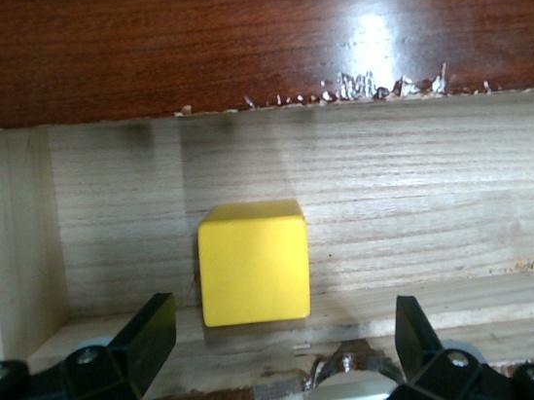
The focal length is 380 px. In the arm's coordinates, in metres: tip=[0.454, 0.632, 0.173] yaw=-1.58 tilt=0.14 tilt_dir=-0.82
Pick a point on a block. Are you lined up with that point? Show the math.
Block: at (256, 262)
Where the gripper would land: (288, 297)
Error right in the picture ≈ -0.013 m
Error up in the picture ≈ 0.017 m
Picture right, in the arm's axes = (cos(yaw), sin(yaw)) = (cos(-1.58), sin(-1.58)) = (-0.009, -1.000)
Picture up, in the arm's axes = (-sin(yaw), cos(yaw)) = (1.000, -0.009)
Move = error right · picture right + error up · picture up = -0.013 · (-0.009, -1.000) + 0.017 · (1.000, -0.009) = (0.017, 0.013) m
Target = tip + move = (0.454, 0.632) + (0.017, 0.013) = (0.471, 0.645) m
Distance to move = √(0.017² + 0.013²) = 0.021 m
Lined up (within 0.02 m)? 0.021 ≥ 0.02, so no
